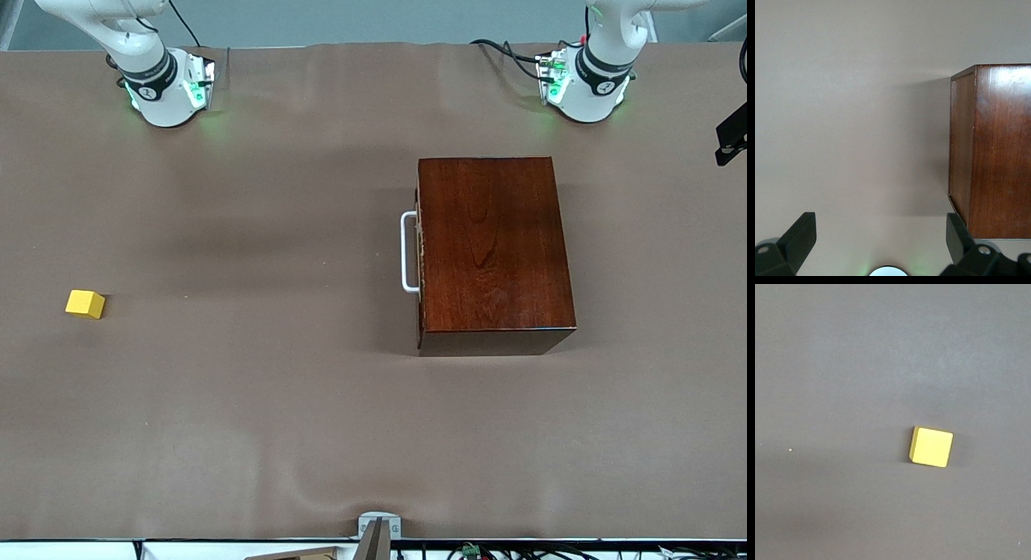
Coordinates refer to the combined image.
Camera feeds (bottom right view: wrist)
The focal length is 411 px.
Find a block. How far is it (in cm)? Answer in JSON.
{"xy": [931, 448], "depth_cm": 58.3}
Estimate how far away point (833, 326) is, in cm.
59.2
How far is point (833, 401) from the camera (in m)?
0.614
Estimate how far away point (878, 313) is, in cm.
58.8
